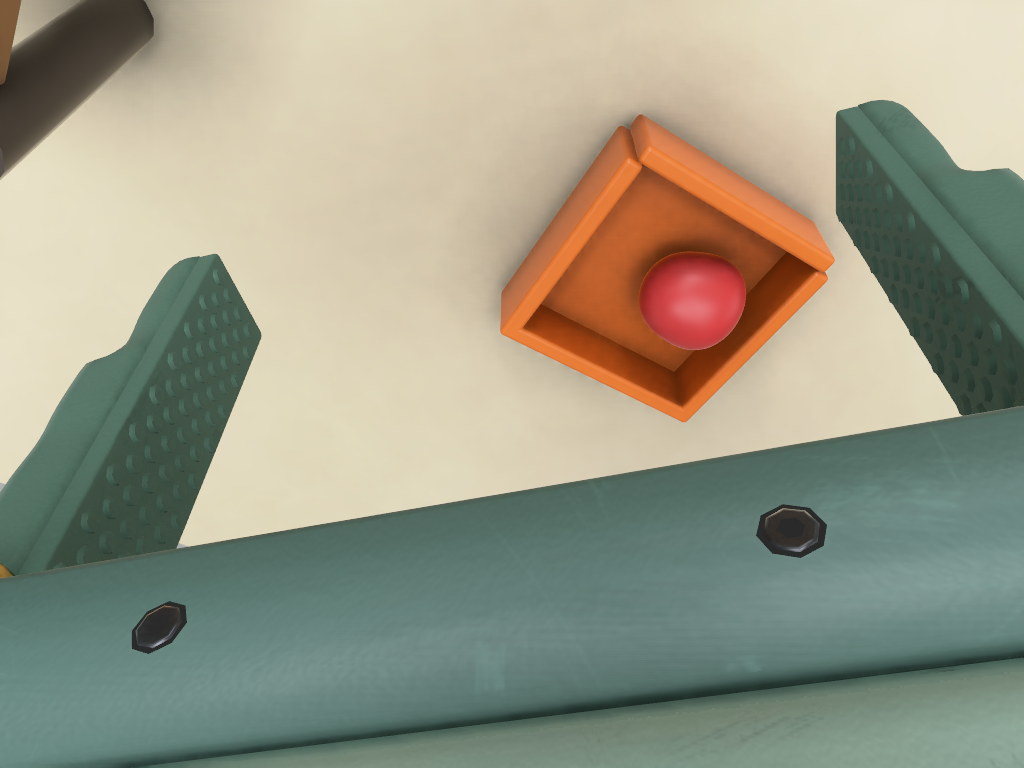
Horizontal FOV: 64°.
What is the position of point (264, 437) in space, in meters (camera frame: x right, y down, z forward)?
(-0.137, 0.030, 0.455)

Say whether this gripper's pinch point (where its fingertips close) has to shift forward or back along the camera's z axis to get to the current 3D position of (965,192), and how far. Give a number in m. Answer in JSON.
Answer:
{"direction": "back", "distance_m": 0.044}

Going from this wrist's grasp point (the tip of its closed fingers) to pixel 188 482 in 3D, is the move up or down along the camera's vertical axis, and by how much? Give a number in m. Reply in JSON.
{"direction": "down", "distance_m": 0.043}

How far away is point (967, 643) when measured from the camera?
5.0cm

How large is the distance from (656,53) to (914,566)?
0.304m

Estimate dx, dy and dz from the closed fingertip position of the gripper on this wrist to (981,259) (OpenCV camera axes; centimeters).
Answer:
(5.4, 1.3, -5.3)

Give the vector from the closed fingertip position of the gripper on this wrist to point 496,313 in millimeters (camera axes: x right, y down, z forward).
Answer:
(-9, -7, 251)

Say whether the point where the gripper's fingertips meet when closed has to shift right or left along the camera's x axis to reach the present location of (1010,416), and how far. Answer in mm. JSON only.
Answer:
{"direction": "right", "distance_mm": 36}

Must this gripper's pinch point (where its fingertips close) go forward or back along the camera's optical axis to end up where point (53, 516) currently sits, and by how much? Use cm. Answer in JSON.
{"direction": "back", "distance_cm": 4.7}

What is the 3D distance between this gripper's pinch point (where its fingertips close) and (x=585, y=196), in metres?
0.197

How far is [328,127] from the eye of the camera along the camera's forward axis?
0.341 metres

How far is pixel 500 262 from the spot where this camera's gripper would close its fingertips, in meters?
0.234

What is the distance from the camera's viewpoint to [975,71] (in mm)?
325

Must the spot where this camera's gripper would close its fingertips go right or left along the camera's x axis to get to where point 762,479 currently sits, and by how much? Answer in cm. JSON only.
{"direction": "right", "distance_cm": 1.8}

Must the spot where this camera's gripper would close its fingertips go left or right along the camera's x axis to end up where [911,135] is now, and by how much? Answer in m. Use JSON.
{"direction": "right", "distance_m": 0.058}

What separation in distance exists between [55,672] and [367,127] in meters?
0.305

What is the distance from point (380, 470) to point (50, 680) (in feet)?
1.341

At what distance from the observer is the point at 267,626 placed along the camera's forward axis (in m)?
0.064

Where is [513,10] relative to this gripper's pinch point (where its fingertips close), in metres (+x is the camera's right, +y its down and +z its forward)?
(-0.001, -0.114, 0.161)

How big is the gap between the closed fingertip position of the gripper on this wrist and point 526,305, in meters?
0.207
